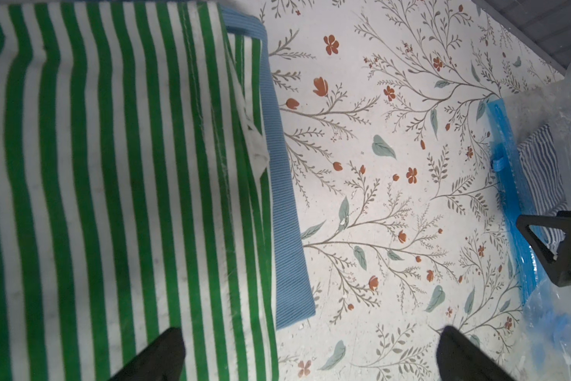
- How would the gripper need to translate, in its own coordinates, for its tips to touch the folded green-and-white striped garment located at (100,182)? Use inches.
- 3.4 in left; 1.7 in up; 1.4 in forward
